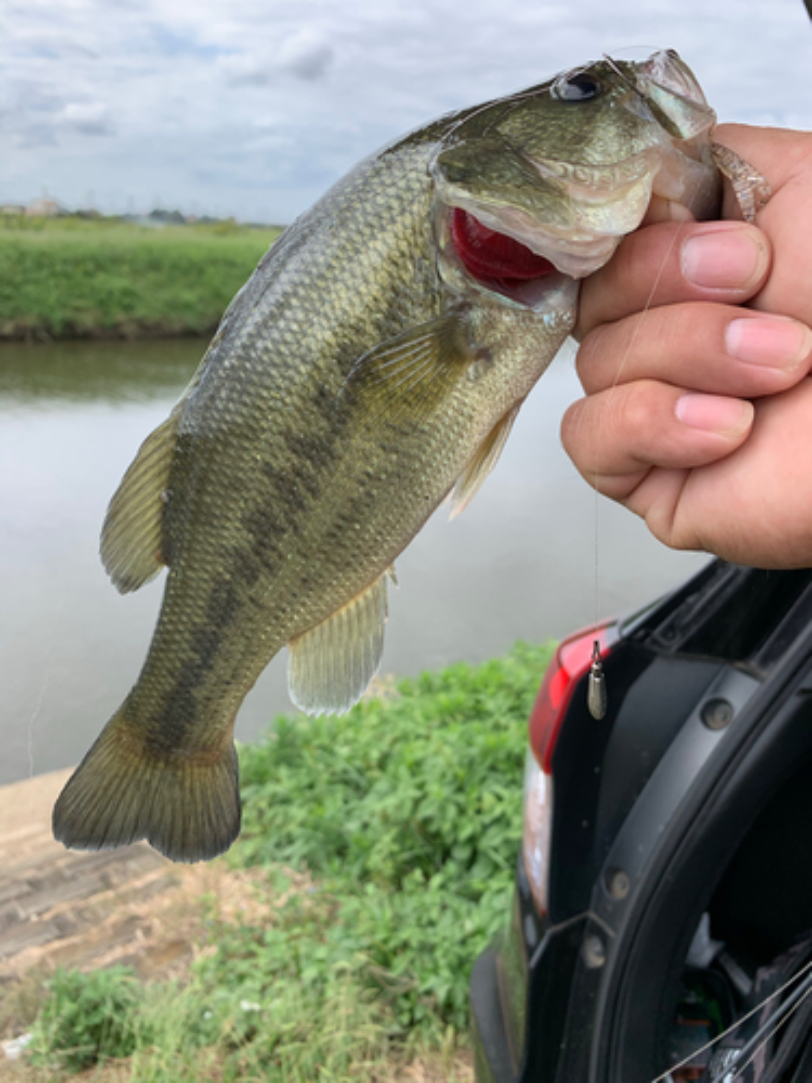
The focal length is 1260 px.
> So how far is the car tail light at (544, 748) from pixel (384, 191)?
816mm
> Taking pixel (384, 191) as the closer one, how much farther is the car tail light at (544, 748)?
564mm
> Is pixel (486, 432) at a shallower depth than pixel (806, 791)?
yes
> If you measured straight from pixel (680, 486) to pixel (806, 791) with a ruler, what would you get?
590mm
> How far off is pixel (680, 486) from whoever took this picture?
1178mm
